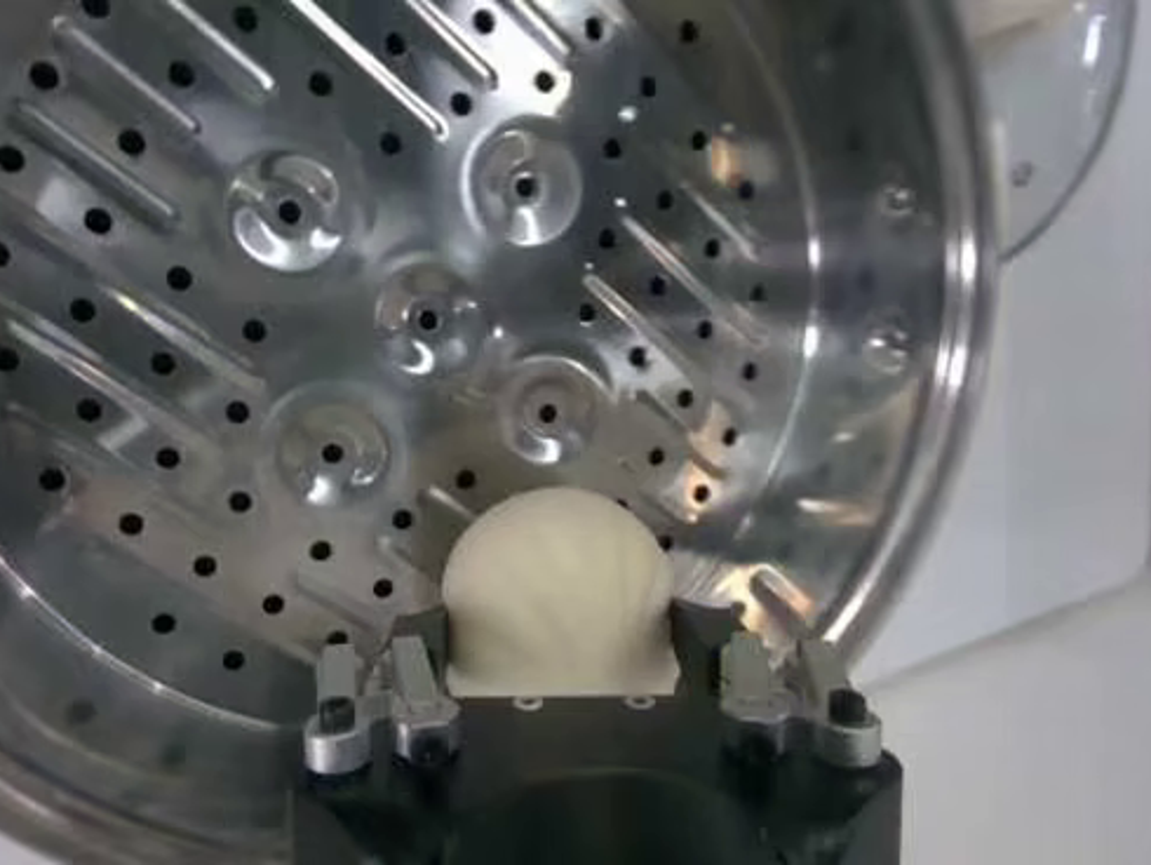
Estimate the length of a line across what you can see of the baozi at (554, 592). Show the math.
Actual span ≈ 6.9 cm
Opposite edges: (442, 592), (670, 592)
Span in pixels = 670 − 442 = 228 px
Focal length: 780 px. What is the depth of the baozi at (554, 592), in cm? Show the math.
Distance = focal length × actual span / span in pixels = 780 × 6.9 / 228 = 23.6 cm
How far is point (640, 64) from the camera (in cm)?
24.4
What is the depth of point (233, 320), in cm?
22.8
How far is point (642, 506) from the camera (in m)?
0.276
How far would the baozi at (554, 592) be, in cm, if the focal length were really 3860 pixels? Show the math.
Distance = focal length × actual span / span in pixels = 3860 × 6.9 / 228 = 116.8 cm
